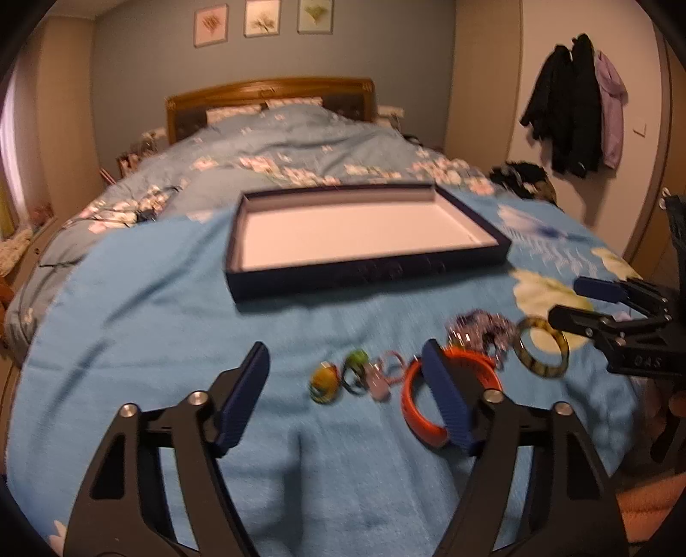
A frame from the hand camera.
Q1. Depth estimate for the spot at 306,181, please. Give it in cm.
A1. 72cm

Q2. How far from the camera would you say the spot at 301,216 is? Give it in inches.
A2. 13in

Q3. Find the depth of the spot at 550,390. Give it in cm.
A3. 14cm

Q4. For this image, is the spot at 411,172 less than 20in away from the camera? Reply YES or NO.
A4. NO

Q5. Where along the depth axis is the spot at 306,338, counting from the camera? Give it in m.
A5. 0.18m

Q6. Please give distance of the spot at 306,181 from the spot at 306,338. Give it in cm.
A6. 62cm

